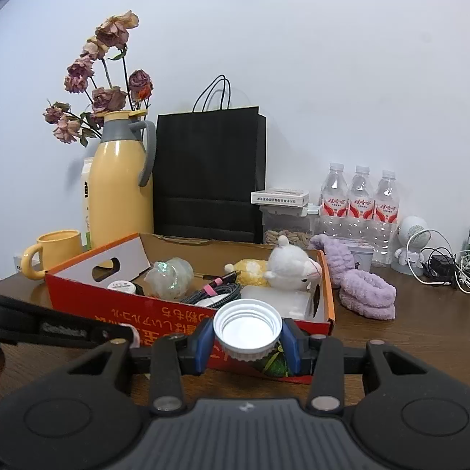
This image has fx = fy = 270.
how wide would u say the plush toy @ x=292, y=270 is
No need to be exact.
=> Roughly 6 cm.
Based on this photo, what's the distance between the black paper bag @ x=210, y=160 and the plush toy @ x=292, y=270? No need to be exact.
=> Roughly 36 cm.
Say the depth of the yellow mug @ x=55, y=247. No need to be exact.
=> Roughly 40 cm.
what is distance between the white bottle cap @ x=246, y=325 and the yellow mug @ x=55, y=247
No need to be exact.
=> Roughly 44 cm.
